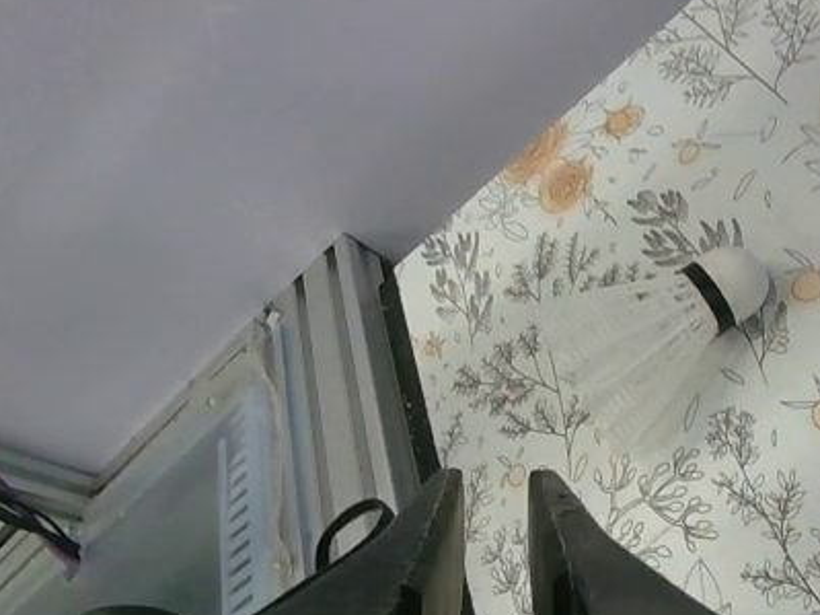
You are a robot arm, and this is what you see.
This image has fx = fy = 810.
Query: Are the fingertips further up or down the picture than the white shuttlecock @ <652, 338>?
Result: In the picture, the fingertips appear further down.
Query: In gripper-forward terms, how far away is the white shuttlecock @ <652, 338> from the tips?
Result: It's 11.6 centimeters.
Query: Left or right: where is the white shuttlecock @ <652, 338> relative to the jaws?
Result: Right, judging by the image.
